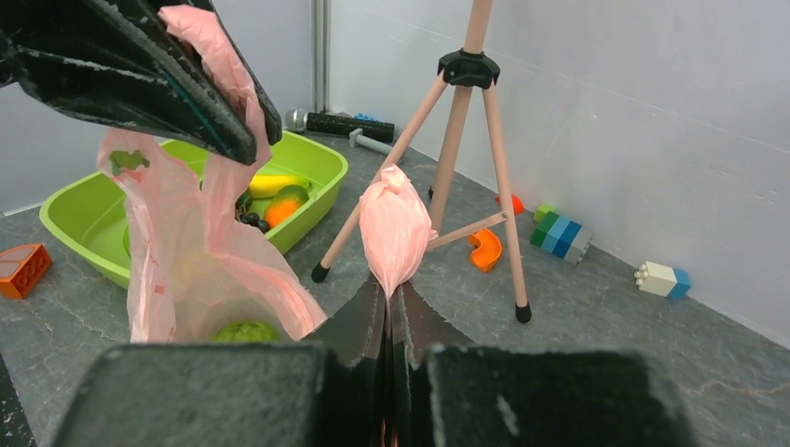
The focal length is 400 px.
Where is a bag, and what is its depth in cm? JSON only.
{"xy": [396, 230], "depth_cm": 12.1}
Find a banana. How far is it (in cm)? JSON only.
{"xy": [267, 183], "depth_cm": 64.4}
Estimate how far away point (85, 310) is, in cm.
46.7
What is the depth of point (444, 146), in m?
0.480
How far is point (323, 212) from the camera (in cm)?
61.3
